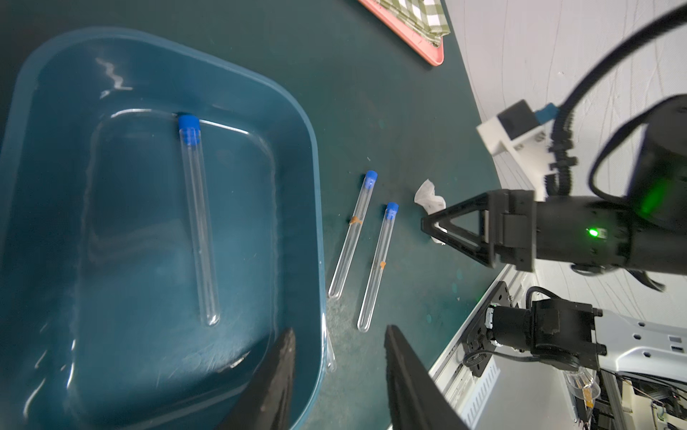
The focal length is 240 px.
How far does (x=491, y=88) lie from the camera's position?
0.602 meters

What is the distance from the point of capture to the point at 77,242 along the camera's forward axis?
0.153 m

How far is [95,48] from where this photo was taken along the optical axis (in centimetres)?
13.4

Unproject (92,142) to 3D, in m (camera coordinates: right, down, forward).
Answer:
(-0.169, -0.042, 0.164)

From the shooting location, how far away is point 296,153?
21.6 centimetres

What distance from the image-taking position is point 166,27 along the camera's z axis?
0.693 feet

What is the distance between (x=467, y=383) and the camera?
0.379m

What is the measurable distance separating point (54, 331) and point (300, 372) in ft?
0.490

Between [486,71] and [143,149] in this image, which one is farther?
[486,71]

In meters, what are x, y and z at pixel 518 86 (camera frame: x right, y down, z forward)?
(0.420, -0.268, 0.564)

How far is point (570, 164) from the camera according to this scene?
212 mm

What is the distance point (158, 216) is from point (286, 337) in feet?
0.515

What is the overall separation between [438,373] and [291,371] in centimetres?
35.1

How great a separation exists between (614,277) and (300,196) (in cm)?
74.3

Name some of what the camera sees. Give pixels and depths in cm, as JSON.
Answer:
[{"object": "blue tub", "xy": [313, 208], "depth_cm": 19.4}]

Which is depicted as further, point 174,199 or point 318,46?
point 318,46

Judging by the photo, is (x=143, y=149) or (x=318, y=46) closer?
(x=143, y=149)

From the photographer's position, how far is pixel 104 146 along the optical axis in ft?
0.555
